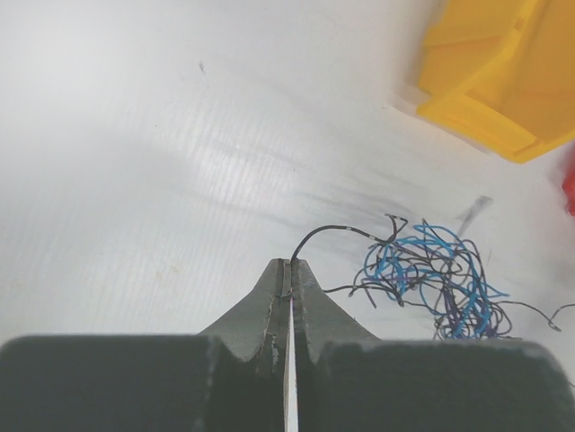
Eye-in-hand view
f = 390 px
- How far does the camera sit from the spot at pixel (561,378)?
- Approx. 32 mm
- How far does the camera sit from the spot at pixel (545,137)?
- Approx. 290 mm
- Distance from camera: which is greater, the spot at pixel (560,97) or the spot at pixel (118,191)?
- The spot at pixel (560,97)
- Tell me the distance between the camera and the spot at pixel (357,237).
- Approx. 306 mm
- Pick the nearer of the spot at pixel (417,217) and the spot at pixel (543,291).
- The spot at pixel (417,217)
